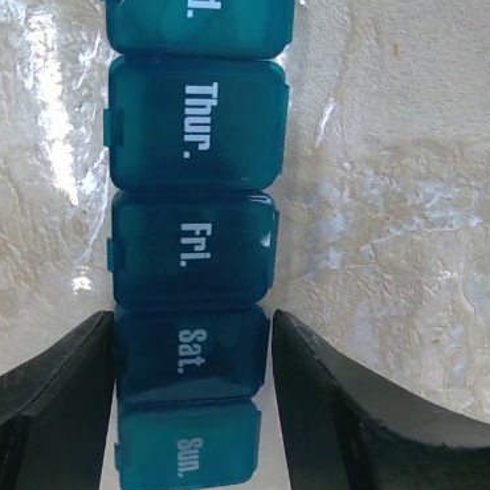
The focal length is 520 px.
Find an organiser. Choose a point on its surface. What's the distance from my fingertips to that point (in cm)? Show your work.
Where the fingertips would meet: at (193, 322), depth ≈ 14.9 cm
Organiser: at (197, 125), depth ≈ 11.4 cm
Forward = object depth − fingertip depth = 11.4 − 14.9 = -3.5 cm
Right of the fingertips ≈ 0.1 cm
Down from the fingertips ≈ -4.7 cm
Total distance = √(forward² + right² + down²) = √((-3.5)² + 0.1² + (-4.7)²) = 5.9 cm
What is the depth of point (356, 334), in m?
0.159
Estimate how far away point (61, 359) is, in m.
0.104
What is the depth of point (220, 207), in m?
0.121
